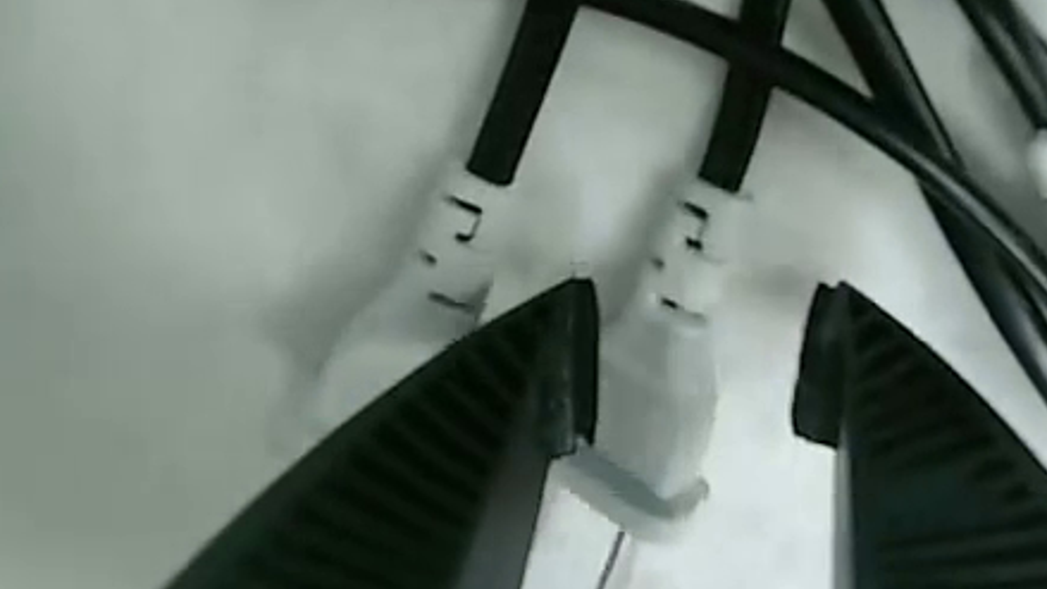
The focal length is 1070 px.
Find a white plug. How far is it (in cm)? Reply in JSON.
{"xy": [637, 475], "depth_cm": 12.7}
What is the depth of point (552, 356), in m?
0.115
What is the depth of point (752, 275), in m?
0.122
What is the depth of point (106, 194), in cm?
11.8
